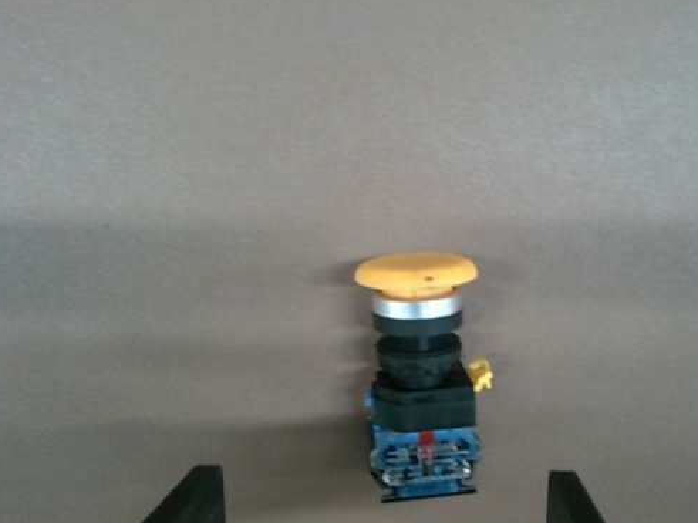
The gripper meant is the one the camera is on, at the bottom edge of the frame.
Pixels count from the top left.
### Still short of the button seen at (420, 374) after the jaws advance 2 centimetres straight ahead?
No.

### Is the gripper currently to the right of the button seen at (420, 374), so that it must move left?
No.

### In the camera on the hand, the button seen at (420, 374) is how much up or down from the gripper center line? Round it. Don't use digits.
Four centimetres up.

